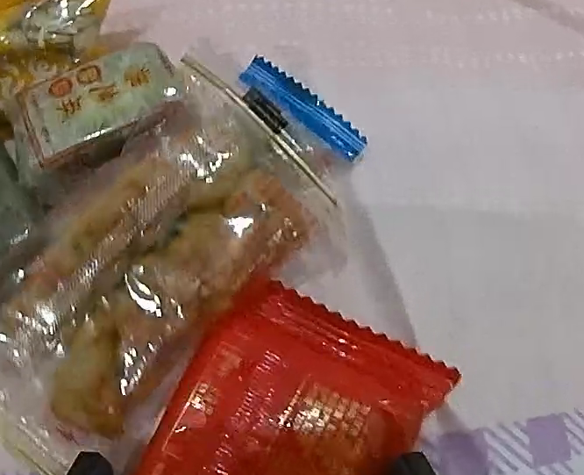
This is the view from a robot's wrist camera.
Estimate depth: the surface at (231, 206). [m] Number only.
0.114
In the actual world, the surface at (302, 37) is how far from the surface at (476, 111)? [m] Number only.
0.062
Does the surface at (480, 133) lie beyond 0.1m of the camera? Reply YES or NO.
YES.
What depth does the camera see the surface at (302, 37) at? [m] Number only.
0.176
